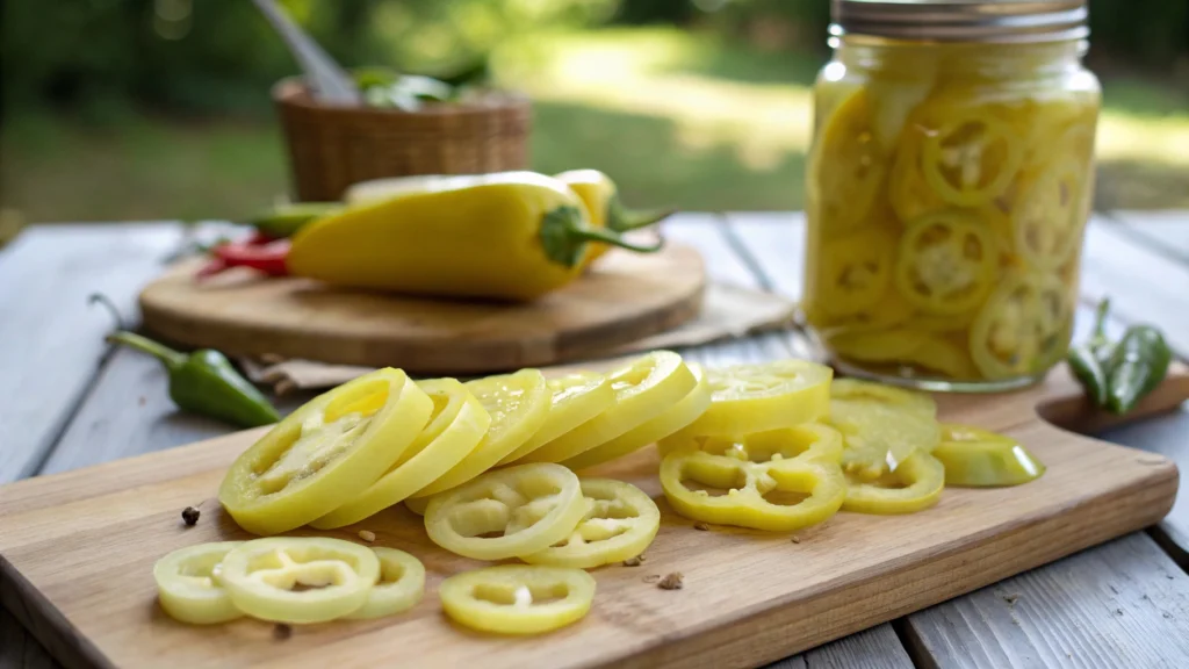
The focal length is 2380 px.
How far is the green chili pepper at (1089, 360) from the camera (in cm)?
83.4
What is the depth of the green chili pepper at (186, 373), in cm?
82.5
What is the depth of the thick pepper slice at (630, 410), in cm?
72.9
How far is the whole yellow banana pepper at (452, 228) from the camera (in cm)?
92.2
